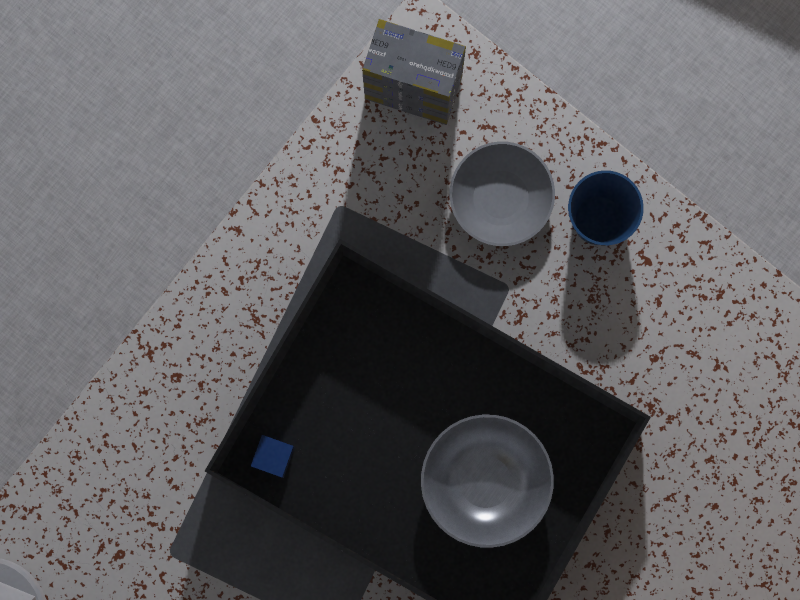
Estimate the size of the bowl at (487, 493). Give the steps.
True span ≈ 14.9 cm
Edge pixels: (487, 415), (487, 546)
Span in the image = 546 - 415 = 131 px
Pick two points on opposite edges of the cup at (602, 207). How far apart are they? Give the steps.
True span ≈ 8.9 cm
Edge pixels: (568, 207), (643, 207)
Span in the image = 643 - 568 = 75 px
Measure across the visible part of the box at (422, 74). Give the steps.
True span ≈ 10.9 cm
Edge pixels: (366, 57), (458, 86)
Span in the image = √((458 - 366)² + (86 - 57)²) = 96 px
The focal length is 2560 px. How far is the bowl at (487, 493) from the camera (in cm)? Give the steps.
Distance = focal length × true span / span in the image = 2560 × 14.9 / 131 = 291.2 cm
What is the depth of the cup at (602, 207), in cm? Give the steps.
Distance = focal length × true span / span in the image = 2560 × 8.9 / 75 = 303.8 cm
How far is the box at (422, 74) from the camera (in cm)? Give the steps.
Distance = focal length × true span / span in the image = 2560 × 10.9 / 96 = 290.7 cm
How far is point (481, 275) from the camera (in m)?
2.98
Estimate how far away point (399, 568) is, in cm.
294.4
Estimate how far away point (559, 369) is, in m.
2.85
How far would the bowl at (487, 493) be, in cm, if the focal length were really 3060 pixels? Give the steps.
Distance = focal length × true span / span in the image = 3060 × 14.9 / 131 = 348.0 cm
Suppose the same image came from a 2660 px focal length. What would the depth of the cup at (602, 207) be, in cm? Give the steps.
Distance = focal length × true span / span in the image = 2660 × 8.9 / 75 = 315.7 cm
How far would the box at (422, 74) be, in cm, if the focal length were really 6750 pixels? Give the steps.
Distance = focal length × true span / span in the image = 6750 × 10.9 / 96 = 766.4 cm
